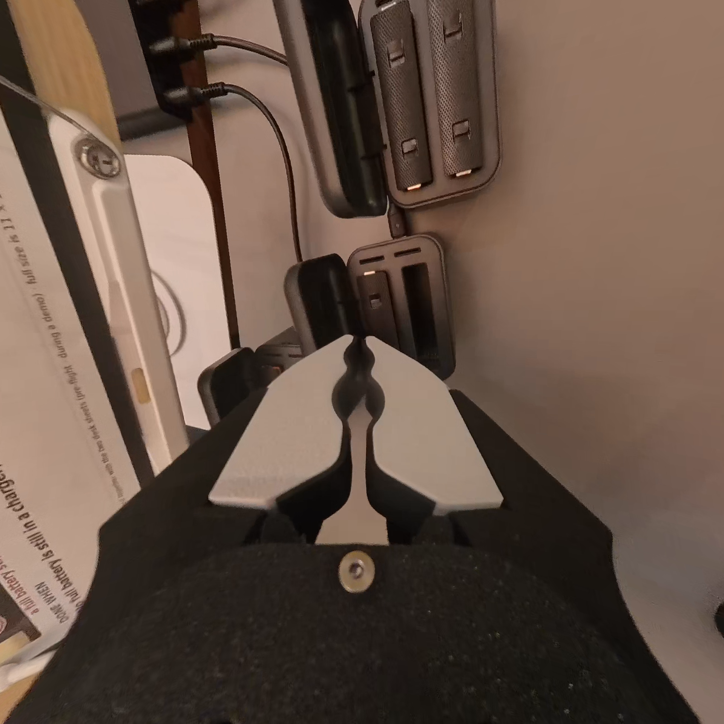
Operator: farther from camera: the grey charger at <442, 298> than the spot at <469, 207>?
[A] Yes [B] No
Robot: B
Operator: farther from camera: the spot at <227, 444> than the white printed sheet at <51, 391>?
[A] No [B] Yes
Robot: A
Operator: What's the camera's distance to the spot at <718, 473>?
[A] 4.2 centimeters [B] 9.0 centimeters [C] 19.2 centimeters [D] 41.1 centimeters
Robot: C
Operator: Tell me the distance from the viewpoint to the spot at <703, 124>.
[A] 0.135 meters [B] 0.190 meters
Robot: A
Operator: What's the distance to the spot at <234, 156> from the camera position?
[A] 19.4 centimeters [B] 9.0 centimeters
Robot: A
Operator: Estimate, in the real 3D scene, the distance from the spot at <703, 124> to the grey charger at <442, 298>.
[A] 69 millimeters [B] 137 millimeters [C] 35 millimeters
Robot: B
